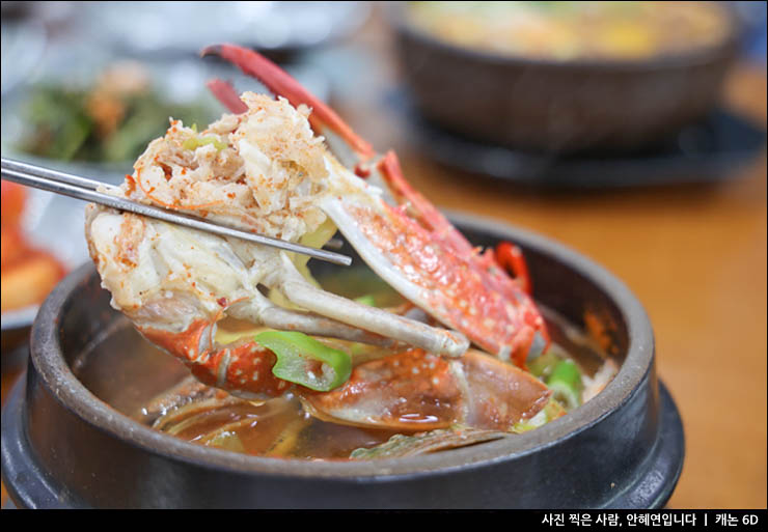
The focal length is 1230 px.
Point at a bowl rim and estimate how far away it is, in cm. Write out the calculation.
Location: (383, 466)
Endpoints: (66, 409), (648, 367)
Apparent size = sqrt((648 - 66)^2 + (409 - 367)^2) = 584 px
True size: about 14.1 cm
Distance from the camera = focal length * true size / apparent size = 1230 * 14.1 / 584 = 29.7 cm
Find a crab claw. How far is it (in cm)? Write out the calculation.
Location: (411, 234)
Endpoints: (227, 45), (529, 356)
Apparent size = sqrt((529 - 227)^2 + (356 - 45)^2) = 434 px
True size: about 12.3 cm
Distance from the camera = focal length * true size / apparent size = 1230 * 12.3 / 434 = 34.9 cm
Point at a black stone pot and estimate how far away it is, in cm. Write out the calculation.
Location: (558, 92)
Endpoints: (406, 86), (717, 99)
Apparent size = sqrt((717 - 406)^2 + (99 - 86)^2) = 311 px
True size: about 16.5 cm
Distance from the camera = focal length * true size / apparent size = 1230 * 16.5 / 311 = 65.3 cm
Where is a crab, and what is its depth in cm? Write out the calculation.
Location: (278, 287)
Endpoints: (135, 169), (549, 393)
Apparent size = sqrt((549 - 135)^2 + (393 - 169)^2) = 471 px
True size: about 12.6 cm
Distance from the camera = focal length * true size / apparent size = 1230 * 12.6 / 471 = 32.9 cm
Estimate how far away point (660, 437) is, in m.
0.336
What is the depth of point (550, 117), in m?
0.648
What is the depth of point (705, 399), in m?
0.486
